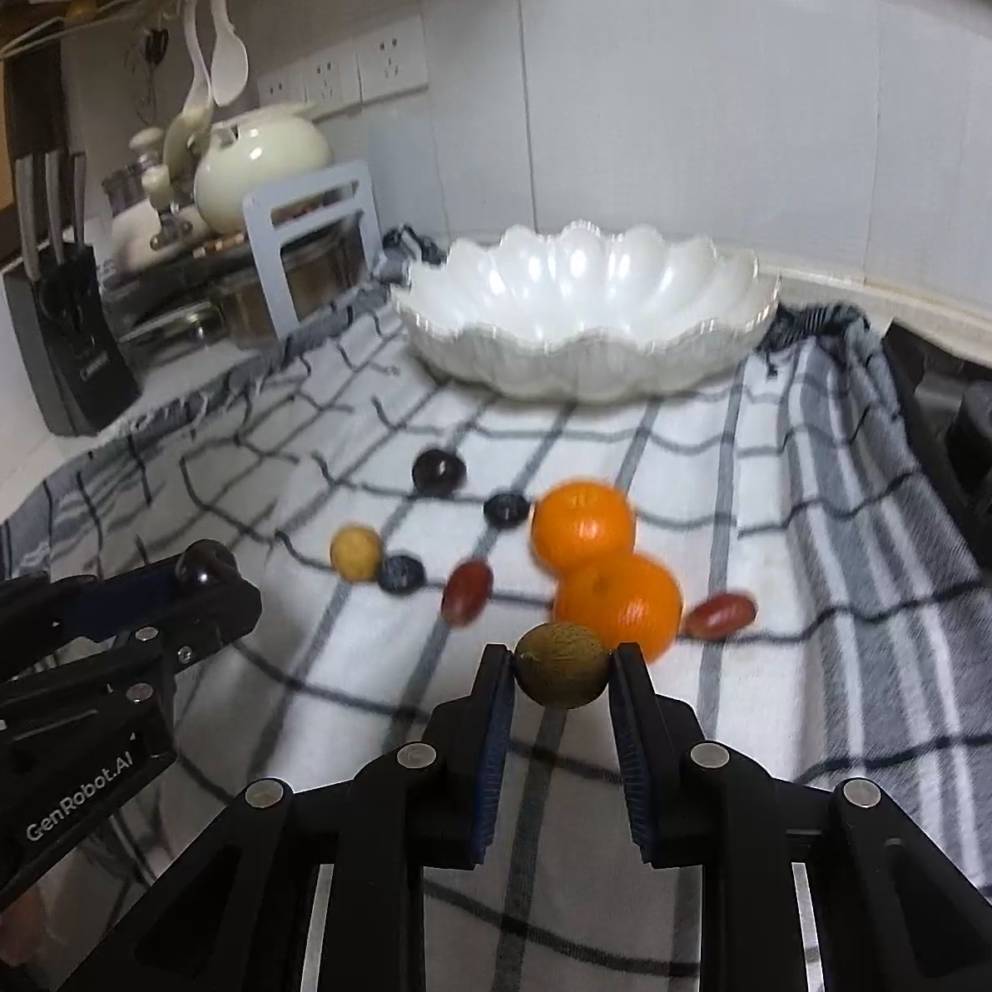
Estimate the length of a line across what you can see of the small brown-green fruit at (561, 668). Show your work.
True size: about 2.1 cm
Endpoints: (561, 622), (561, 709)
Apparent size = 709 - 622 = 87 px
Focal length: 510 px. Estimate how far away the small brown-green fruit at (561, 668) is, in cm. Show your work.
Distance = focal length * true size / apparent size = 510 * 2.1 / 87 = 12.3 cm
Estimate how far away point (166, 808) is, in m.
0.136
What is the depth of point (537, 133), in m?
0.403
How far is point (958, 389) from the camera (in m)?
0.279
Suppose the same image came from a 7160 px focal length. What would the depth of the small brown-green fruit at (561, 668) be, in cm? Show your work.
Distance = focal length * true size / apparent size = 7160 * 2.1 / 87 = 172.8 cm
